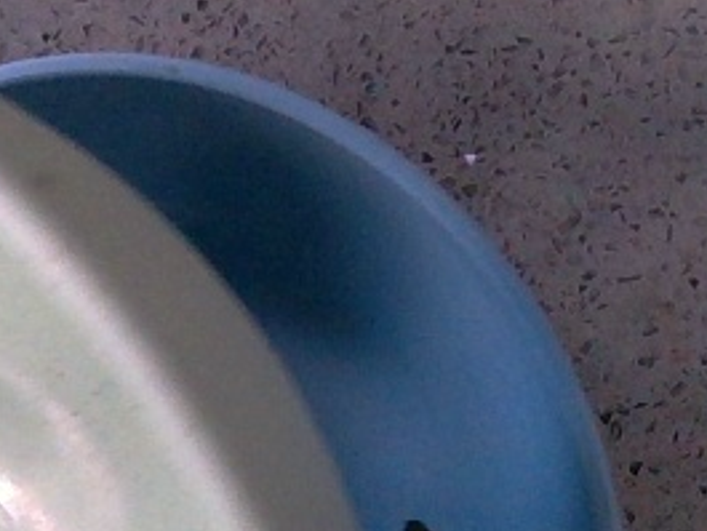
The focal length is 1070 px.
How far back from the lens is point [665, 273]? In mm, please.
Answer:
~199 mm
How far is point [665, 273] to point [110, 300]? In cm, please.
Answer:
~14.5 cm
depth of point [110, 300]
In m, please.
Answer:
~0.073 m
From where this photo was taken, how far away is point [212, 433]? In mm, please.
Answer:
~75 mm
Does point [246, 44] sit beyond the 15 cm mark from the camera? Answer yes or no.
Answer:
Yes
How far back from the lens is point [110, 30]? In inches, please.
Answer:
~8.2 in
